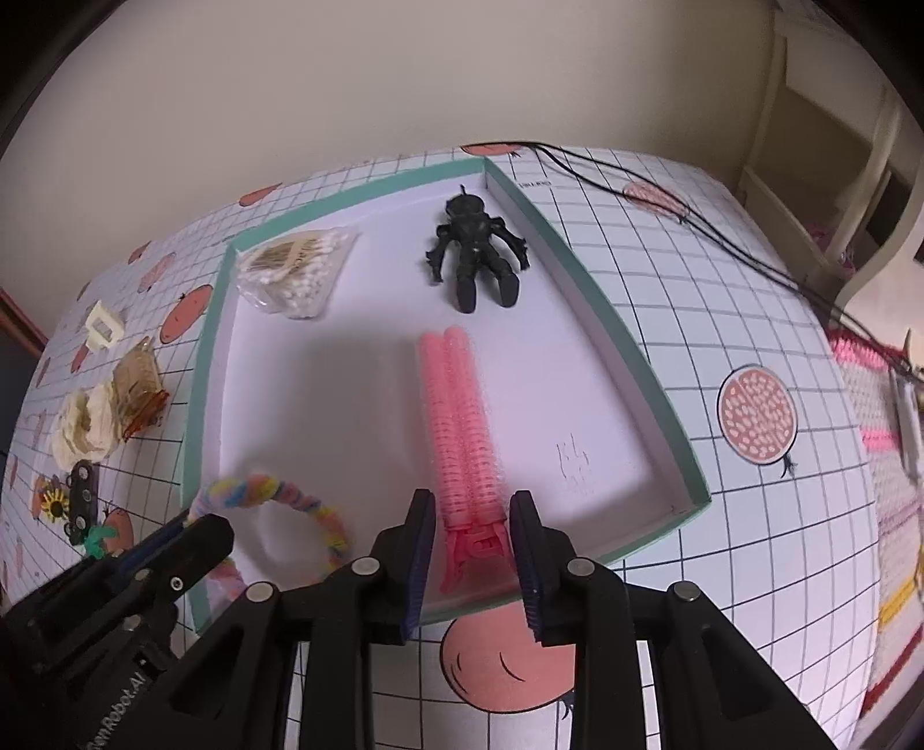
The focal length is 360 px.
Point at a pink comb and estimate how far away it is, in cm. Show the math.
Location: (473, 511)
Opposite edges: (435, 460), (493, 455)
Apparent size = sqrt((493 - 435)**2 + (460 - 455)**2) = 58 px
True size ~ 2.1 cm
Distance from the camera = focal length * true size / apparent size = 360 * 2.1 / 58 = 13.0 cm
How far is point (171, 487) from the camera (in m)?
0.17
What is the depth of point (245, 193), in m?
0.35
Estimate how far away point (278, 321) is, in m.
0.21
